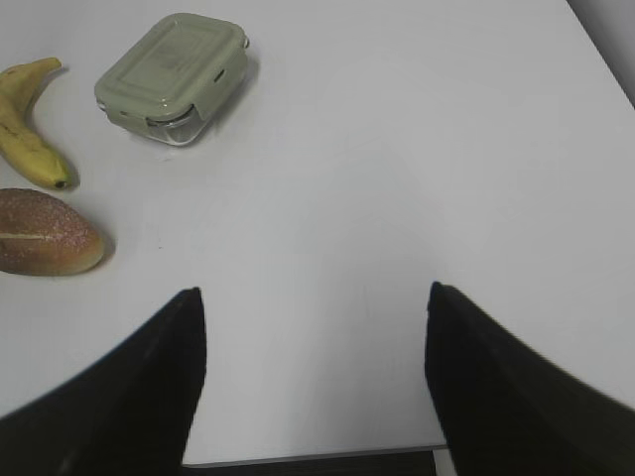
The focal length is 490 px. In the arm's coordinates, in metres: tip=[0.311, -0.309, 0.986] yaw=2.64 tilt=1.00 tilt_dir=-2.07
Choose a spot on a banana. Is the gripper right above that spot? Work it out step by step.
Banana: pixel (25, 151)
Spot straight below the gripper: (310, 451)
Gap right in the image ≈ -0.252 m
Gap up in the image ≈ 0.248 m
Image right, in the arm's axes = (cos(yaw), sin(yaw)) = (cos(2.64), sin(2.64)) = (-0.877, 0.481)
Image up, in the arm's axes = (-sin(yaw), cos(yaw)) = (-0.481, -0.877)
Move = gap right × image right + gap up × image up = -0.252 × (-0.877, 0.481) + 0.248 × (-0.481, -0.877) = (0.102, -0.339) m
Goal = tip + move = (0.311, -0.309) + (0.102, -0.339) = (0.413, -0.648) m
Length of the move = √(0.102² + (-0.339)²) = 0.354 m
Lined up (within 0.02 m)? 0.354 ≥ 0.02, so no
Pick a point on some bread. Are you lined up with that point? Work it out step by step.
Bread: pixel (47, 240)
Spot straight below the gripper: (310, 451)
Gap right in the image ≈ -0.191 m
Gap up in the image ≈ 0.140 m
Image right, in the arm's axes = (cos(yaw), sin(yaw)) = (cos(2.64), sin(2.64)) = (-0.877, 0.481)
Image up, in the arm's axes = (-sin(yaw), cos(yaw)) = (-0.481, -0.877)
Move = gap right × image right + gap up × image up = -0.191 × (-0.877, 0.481) + 0.140 × (-0.481, -0.877) = (0.100, -0.215) m
Goal = tip + move = (0.311, -0.309) + (0.100, -0.215) = (0.411, -0.524) m
Length of the move = √(0.100² + (-0.215)²) = 0.237 m
Lined up (within 0.02 m)? 0.237 ≥ 0.02, so no
